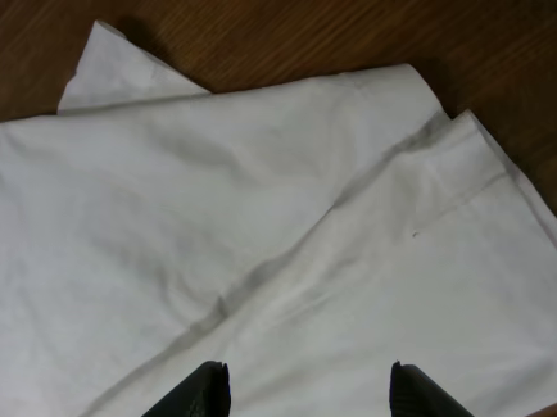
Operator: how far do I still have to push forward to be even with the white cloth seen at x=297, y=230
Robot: 12.2 centimeters
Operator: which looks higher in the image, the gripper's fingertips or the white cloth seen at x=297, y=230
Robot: the white cloth seen at x=297, y=230
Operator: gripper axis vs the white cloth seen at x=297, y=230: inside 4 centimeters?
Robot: yes
